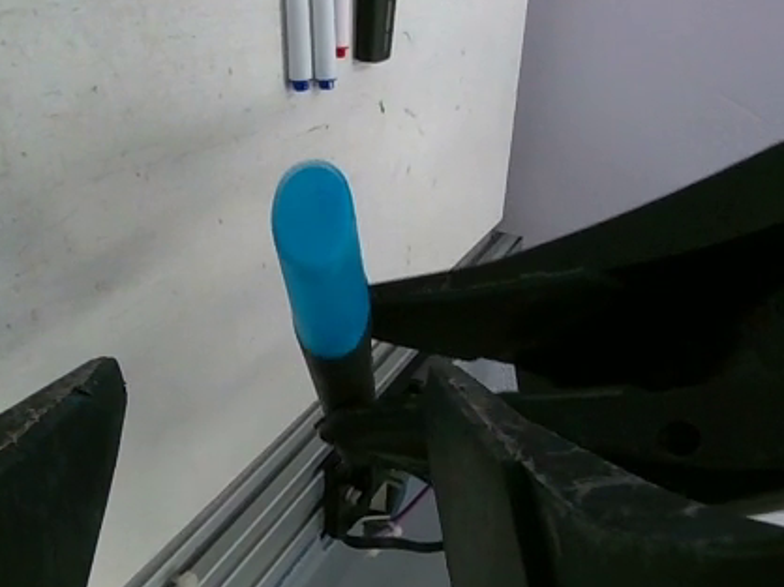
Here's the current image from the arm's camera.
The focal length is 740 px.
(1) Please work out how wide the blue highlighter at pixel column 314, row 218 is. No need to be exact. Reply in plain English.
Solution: The physical width of the blue highlighter at pixel column 314, row 218 comes out to 16 mm.
